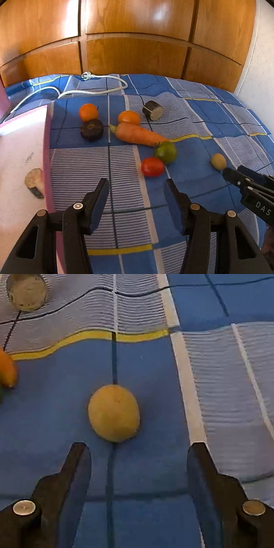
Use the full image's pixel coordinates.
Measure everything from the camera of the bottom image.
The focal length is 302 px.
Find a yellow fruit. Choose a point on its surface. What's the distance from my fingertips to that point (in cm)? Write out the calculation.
Where the fingertips would meet: pixel (140, 453), depth ≈ 12.9 cm
Yellow fruit: pixel (114, 412), depth ≈ 13.9 cm
Ahead = object depth - fingertip depth = 13.9 - 12.9 = 1.0 cm
Right of the fingertips ≈ -1.2 cm
Down from the fingertips ≈ -1.6 cm
Distance = √(ahead² + right² + down²) = √(1.0² + (-1.2)² + (-1.6)²) = 2.2 cm
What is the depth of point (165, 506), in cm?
11.6
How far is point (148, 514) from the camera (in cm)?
11.5
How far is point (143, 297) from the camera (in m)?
0.22
